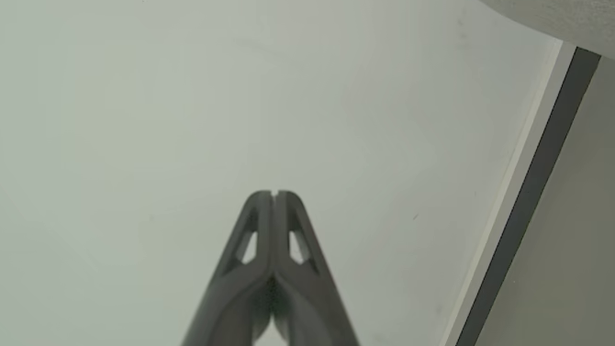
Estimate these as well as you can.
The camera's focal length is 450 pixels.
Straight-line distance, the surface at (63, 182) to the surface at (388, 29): 50 centimeters.
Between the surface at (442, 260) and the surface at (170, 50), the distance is 56 centimeters.
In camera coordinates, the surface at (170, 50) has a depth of 56 centimeters.
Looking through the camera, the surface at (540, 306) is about 73 centimeters away.
